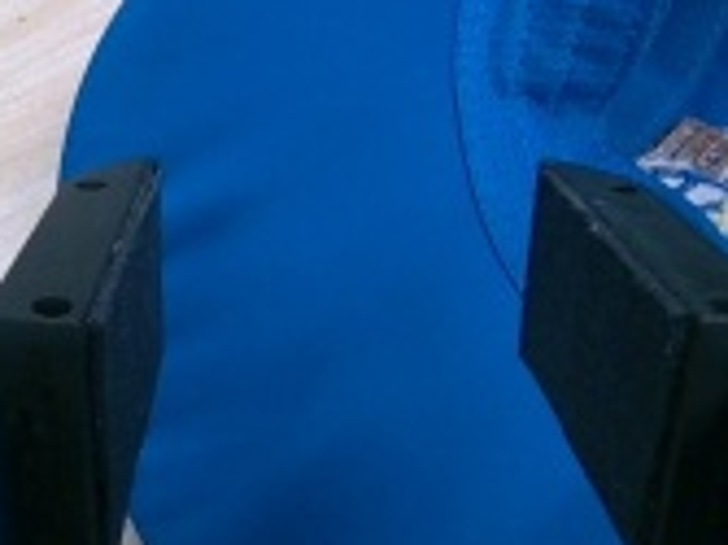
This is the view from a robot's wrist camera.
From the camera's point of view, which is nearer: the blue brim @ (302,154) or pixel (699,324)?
Pixel (699,324)

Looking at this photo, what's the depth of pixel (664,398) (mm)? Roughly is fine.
77 mm

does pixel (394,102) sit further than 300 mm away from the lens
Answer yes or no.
No

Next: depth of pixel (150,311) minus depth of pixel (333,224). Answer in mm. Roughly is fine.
-45 mm

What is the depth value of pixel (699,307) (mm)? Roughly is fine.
74 mm

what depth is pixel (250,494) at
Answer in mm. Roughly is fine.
132 mm

